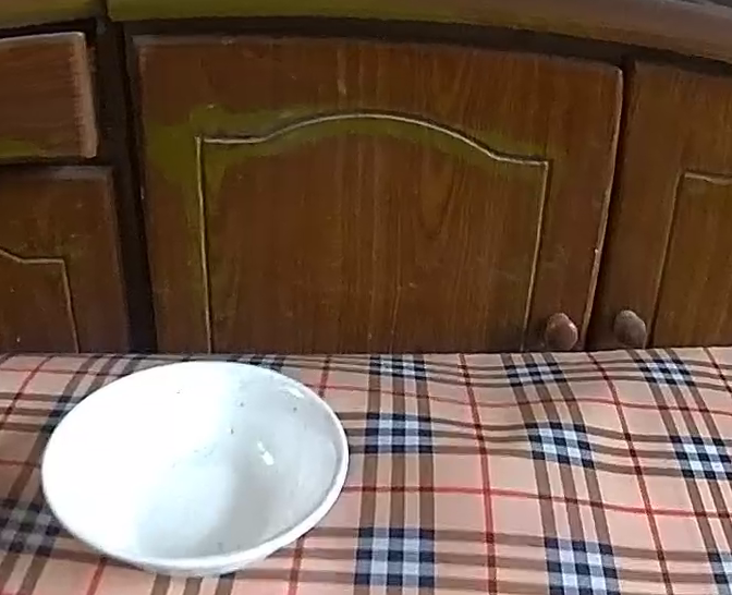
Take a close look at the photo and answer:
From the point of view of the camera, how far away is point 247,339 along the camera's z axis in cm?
70.5

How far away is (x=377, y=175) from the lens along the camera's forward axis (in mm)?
632

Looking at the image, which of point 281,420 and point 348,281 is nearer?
point 281,420

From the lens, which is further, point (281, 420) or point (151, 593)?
point (281, 420)

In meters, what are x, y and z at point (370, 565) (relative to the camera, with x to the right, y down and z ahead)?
(0.005, 0.136, 0.402)

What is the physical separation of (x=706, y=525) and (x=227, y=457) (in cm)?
28.9

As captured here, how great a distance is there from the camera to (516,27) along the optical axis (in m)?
0.57

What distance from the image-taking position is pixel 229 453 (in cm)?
44.9

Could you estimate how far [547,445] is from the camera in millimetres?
492

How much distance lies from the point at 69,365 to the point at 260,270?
0.19 meters

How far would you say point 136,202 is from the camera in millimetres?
690

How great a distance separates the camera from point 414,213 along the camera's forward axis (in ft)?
2.11

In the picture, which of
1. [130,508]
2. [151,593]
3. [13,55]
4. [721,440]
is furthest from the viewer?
[13,55]

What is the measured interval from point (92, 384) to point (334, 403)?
166mm

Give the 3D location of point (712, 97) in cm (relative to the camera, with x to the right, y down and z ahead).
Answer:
(27.2, -16.2, 58.0)

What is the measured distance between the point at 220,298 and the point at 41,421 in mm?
230

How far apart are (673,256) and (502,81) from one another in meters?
0.20

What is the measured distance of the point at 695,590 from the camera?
1.315ft

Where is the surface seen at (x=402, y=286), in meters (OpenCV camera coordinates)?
(0.030, -0.010, 0.671)

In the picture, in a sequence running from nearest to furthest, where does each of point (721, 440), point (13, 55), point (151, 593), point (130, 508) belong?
point (151, 593)
point (130, 508)
point (721, 440)
point (13, 55)

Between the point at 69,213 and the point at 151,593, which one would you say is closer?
the point at 151,593

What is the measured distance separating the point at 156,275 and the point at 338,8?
27.8cm

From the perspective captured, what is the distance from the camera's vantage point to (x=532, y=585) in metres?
0.40
